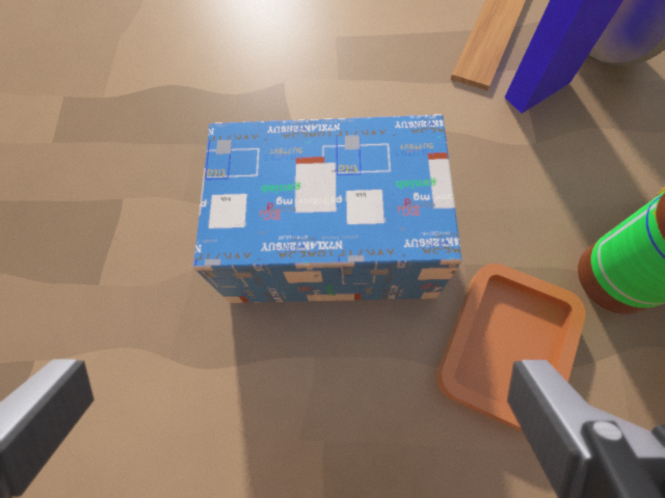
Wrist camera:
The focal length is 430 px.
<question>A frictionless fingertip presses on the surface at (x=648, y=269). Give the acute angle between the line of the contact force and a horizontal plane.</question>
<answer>approx. 0 deg</answer>
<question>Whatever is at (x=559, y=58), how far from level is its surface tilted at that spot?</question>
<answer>approx. 90 deg</answer>
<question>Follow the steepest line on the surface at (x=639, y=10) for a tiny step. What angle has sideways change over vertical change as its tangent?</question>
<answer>approx. 0 deg</answer>
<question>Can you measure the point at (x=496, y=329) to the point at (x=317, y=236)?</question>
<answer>approx. 11 cm</answer>
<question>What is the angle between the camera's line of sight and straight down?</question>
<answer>approx. 22 deg</answer>
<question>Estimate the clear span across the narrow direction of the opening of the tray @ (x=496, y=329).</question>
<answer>approx. 4 cm</answer>
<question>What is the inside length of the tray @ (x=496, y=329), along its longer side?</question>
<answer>approx. 6 cm</answer>
